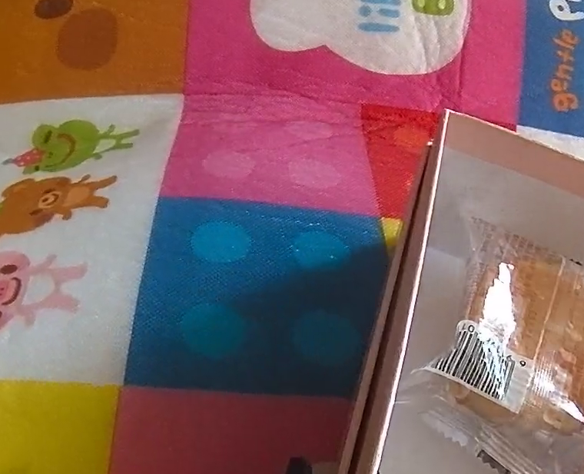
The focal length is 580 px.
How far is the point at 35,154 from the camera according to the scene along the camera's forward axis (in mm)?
293

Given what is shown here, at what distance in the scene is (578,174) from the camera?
0.198 metres

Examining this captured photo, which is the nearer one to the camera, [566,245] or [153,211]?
[566,245]

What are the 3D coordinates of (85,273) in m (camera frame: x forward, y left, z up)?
(0.214, 0.081, -0.012)

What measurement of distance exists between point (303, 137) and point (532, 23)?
167 millimetres

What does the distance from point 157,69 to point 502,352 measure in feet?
0.791

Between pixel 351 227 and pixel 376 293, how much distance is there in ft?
0.131

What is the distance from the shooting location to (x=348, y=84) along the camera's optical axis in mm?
323

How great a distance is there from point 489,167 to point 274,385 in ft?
0.370

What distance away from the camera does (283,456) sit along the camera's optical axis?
16.6cm

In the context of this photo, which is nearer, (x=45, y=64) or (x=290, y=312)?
(x=290, y=312)

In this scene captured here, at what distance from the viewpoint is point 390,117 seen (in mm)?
325

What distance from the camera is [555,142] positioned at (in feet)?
1.086

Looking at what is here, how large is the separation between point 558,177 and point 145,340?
0.534ft

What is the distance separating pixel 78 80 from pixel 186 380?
0.203 meters

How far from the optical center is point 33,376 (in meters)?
0.177

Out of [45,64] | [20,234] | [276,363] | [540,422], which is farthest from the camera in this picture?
[45,64]

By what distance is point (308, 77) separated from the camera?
1.052ft

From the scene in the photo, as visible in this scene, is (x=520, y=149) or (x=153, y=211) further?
(x=153, y=211)

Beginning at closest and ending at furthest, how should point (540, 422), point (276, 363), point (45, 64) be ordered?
point (540, 422)
point (276, 363)
point (45, 64)

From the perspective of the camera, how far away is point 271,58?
317 mm

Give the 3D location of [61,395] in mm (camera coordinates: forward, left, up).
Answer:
(172, 77, -49)

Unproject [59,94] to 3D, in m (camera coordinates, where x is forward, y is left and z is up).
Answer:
(0.302, 0.131, 0.084)
